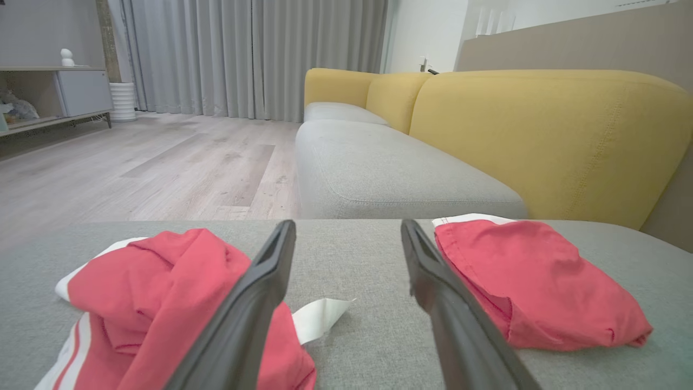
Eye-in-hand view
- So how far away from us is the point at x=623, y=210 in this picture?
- 641 mm
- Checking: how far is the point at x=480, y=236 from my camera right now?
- 287 mm
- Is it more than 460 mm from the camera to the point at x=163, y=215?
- yes
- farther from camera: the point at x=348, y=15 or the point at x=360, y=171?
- the point at x=348, y=15
